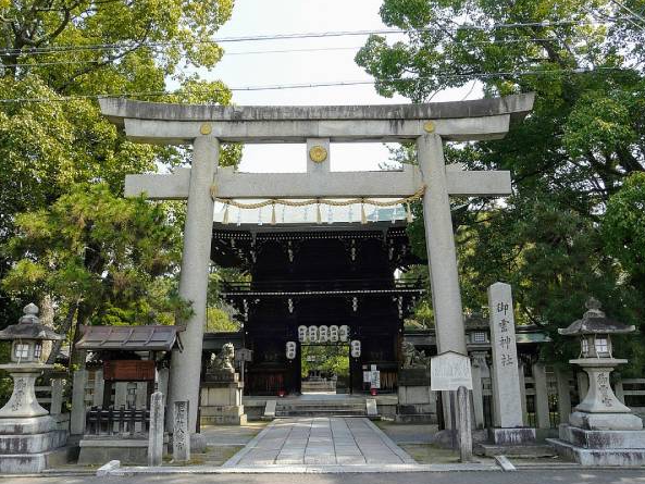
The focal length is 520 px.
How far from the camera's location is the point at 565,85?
13248 mm

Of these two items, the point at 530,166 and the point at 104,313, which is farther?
the point at 530,166

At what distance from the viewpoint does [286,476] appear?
24.5 ft

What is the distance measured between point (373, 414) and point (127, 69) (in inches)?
536

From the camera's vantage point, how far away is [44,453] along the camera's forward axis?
27.4 ft

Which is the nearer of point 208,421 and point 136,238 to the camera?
point 136,238

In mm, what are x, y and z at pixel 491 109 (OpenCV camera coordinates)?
(3614, -2844, 11133)

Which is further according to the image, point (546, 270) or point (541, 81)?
point (541, 81)

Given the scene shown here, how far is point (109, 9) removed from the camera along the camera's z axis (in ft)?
49.1

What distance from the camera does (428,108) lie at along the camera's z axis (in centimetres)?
1131

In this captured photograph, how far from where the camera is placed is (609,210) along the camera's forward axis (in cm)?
959

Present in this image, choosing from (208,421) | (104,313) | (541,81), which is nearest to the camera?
(104,313)

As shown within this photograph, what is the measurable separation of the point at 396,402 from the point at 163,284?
11576 millimetres

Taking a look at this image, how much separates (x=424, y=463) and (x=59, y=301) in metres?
10.3

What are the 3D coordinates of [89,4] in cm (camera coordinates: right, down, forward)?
(-662, -675, 1487)

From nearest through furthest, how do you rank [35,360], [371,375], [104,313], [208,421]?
[35,360], [104,313], [208,421], [371,375]

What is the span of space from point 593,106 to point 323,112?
564 centimetres

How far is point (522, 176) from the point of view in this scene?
14606 millimetres

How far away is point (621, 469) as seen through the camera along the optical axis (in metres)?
7.69

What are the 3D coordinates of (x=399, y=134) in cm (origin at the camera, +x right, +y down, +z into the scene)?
(168, -233, 1128)

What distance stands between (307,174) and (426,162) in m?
2.58

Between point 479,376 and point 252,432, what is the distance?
7.08 meters

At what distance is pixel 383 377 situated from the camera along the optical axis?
20690 millimetres
